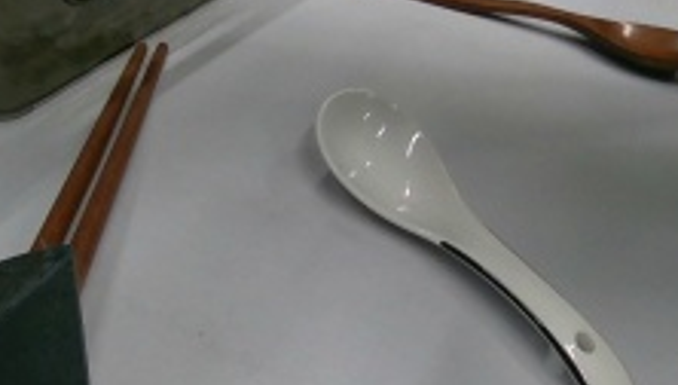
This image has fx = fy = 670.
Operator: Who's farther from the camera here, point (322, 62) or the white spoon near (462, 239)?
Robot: Point (322, 62)
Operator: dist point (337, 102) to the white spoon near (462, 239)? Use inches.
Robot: 2.6 in
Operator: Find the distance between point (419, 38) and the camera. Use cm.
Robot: 32.5 cm
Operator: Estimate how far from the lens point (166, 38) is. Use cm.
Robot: 28.7 cm
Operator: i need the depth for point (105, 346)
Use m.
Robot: 0.172 m
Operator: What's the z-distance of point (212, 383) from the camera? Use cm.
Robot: 16.9 cm
